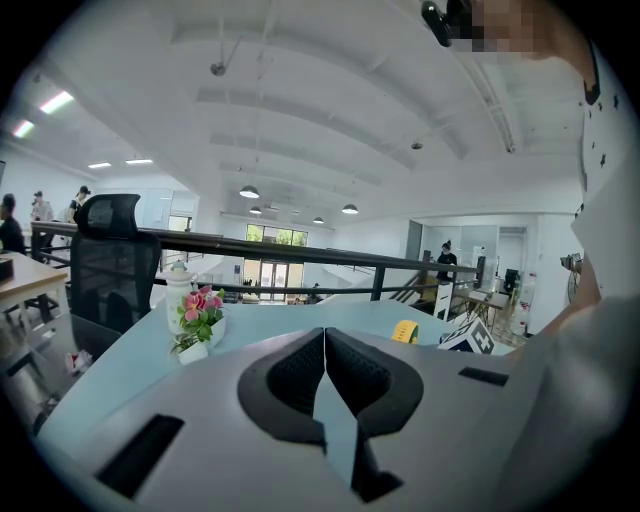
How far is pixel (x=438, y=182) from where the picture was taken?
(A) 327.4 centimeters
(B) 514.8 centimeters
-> (A)
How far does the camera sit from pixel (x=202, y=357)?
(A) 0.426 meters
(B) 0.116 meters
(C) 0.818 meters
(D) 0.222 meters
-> (D)
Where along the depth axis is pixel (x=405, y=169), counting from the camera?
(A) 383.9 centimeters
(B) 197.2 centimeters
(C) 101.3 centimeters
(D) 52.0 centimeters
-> (A)
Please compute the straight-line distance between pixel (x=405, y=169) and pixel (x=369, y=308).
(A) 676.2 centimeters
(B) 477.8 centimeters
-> (B)
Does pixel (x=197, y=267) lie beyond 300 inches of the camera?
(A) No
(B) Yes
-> (A)
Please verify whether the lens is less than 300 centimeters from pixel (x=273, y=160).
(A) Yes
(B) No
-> (B)
